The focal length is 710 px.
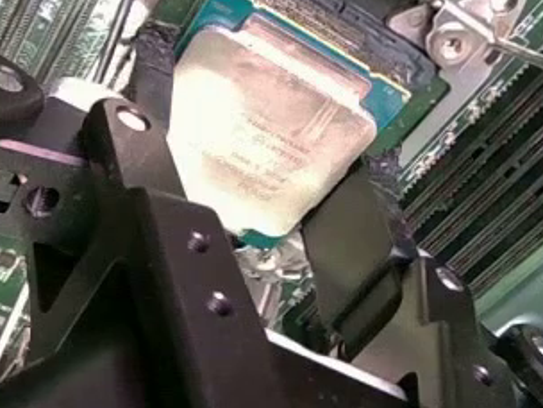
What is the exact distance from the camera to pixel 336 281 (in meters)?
0.14

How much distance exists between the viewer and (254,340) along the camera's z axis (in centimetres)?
7.6

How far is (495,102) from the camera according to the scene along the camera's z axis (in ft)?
0.54

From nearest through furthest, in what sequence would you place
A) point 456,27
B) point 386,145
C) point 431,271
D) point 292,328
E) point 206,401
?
point 206,401 < point 431,271 < point 456,27 < point 386,145 < point 292,328

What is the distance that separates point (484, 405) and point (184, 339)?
42 millimetres

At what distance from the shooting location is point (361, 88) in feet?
0.48

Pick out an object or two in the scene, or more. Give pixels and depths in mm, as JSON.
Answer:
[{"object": "cpu", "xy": [268, 124], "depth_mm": 143}]

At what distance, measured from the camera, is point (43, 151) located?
0.324 feet

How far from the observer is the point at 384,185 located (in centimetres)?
14.8

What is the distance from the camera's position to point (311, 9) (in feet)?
0.47

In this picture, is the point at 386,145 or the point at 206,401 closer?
the point at 206,401

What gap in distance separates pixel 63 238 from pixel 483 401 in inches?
2.47

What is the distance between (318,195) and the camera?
0.16 metres

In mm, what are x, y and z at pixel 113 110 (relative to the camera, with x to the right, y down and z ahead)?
(-24, -14, 107)

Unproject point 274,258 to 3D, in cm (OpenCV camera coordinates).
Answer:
(0.0, 1.4, 18.6)

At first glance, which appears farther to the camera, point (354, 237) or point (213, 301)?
point (354, 237)

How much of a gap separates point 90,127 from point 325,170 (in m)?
0.06

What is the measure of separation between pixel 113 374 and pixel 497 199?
0.13 m
